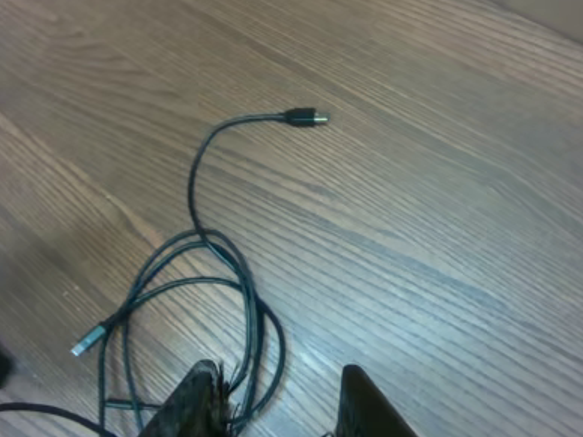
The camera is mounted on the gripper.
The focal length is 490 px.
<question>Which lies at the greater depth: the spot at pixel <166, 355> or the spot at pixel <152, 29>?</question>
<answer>spot at pixel <152, 29></answer>
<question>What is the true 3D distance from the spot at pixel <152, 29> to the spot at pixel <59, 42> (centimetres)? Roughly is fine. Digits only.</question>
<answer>11</answer>
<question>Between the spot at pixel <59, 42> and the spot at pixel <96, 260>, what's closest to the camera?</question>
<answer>spot at pixel <96, 260></answer>
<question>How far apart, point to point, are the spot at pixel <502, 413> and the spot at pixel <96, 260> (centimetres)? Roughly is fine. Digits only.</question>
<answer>36</answer>
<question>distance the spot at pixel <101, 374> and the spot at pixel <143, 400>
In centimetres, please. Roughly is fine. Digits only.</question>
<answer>4</answer>
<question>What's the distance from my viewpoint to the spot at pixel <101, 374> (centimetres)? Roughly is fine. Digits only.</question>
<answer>41</answer>
